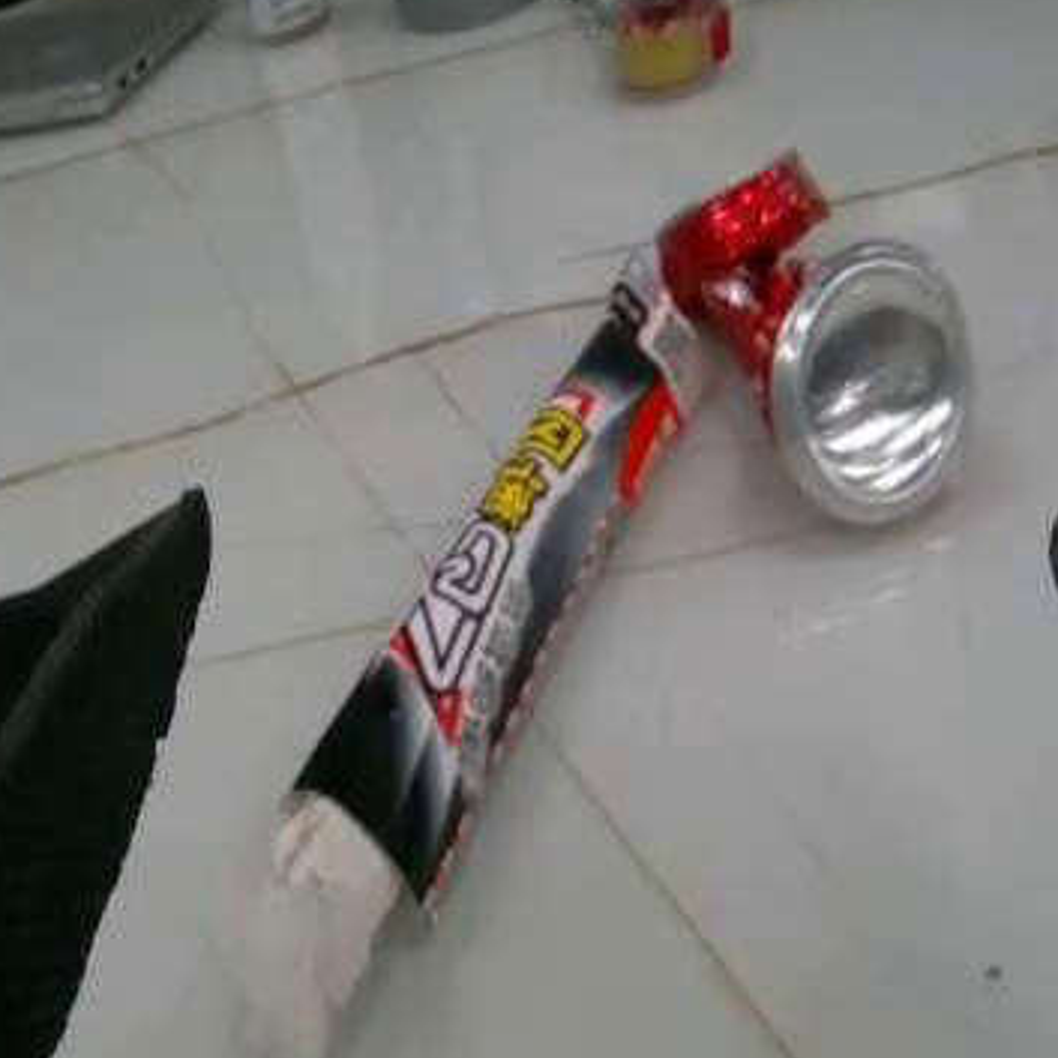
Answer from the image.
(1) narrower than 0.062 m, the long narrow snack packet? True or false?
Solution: True.
